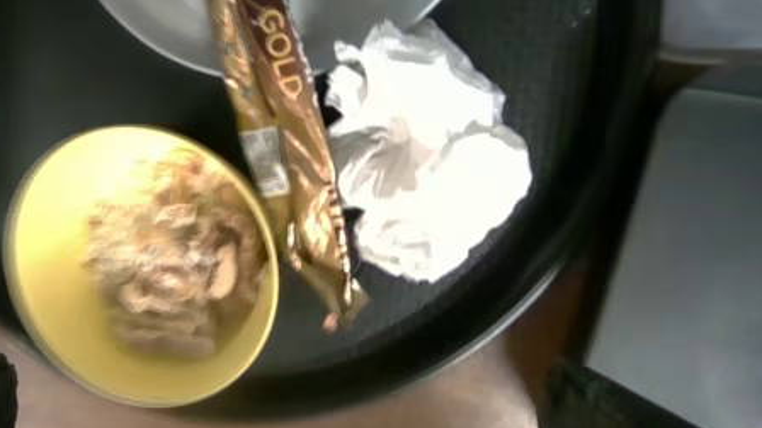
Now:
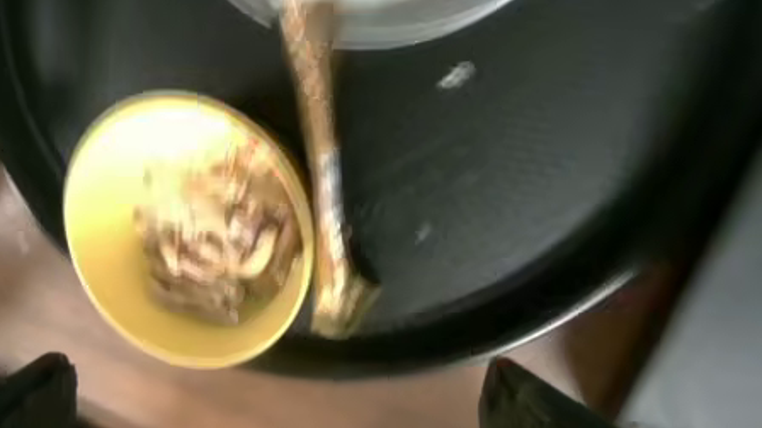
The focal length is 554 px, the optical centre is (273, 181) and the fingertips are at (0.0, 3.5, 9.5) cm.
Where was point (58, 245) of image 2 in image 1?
[0, 316]
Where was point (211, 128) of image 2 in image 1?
[154, 150]
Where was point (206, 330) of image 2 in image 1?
[177, 366]
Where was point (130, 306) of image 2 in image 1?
[93, 352]
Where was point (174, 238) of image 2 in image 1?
[130, 271]
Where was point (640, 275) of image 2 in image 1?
[566, 270]
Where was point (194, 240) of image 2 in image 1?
[152, 269]
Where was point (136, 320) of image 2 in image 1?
[102, 366]
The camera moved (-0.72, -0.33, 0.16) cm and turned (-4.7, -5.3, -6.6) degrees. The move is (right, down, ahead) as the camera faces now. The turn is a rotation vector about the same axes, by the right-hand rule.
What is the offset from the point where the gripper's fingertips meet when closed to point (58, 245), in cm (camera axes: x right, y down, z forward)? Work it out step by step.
Match in image 1: (0, 316)
Lens distortion: small, but the point shifts too little to triangulate reliably
Depth ≈ 30.2 cm
Right of the camera = (x - centre x) × depth / focal length = (58 - 273) × 30.2 / 554 = -11.7 cm
Down from the camera = (y - centre y) × depth / focal length = (245 - 181) × 30.2 / 554 = 3.5 cm
From the fingertips = (right, down, depth) - fingertips = (-11.7, 3.5, 30.2) - (0.0, 3.5, 9.5) = (-11.7, 0.0, 20.7) cm
Between the fingers? no
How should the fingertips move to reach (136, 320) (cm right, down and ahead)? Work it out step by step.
Match in image 1: (102, 366)
Lens distortion: too large to triangulate
Depth ≈ 26.2 cm
Right of the camera = (x - centre x) × depth / focal length = (136 - 273) × 26.2 / 554 = -6.5 cm
Down from the camera = (y - centre y) × depth / focal length = (320 - 181) × 26.2 / 554 = 6.6 cm
From the fingertips = (right, down, depth) - fingertips = (-6.5, 6.6, 26.2) - (0.0, 3.5, 9.5) = (-6.5, 3.1, 16.7) cm
Between the fingers? no
